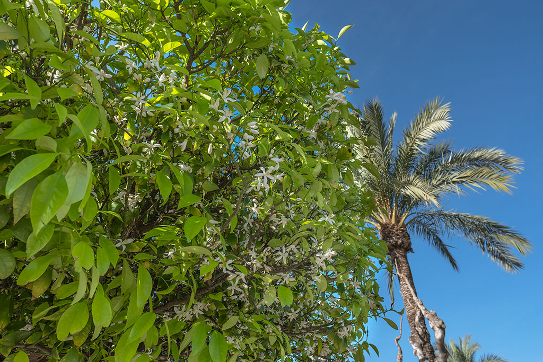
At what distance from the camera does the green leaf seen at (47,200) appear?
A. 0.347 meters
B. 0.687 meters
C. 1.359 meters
B
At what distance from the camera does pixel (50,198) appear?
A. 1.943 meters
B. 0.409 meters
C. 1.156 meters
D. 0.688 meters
D
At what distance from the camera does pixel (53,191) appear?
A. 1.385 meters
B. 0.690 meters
B
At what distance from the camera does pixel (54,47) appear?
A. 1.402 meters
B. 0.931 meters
B
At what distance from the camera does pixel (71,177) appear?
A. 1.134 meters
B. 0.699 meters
B
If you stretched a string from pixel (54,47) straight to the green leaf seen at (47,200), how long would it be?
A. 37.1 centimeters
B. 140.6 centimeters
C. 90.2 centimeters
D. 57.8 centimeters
A
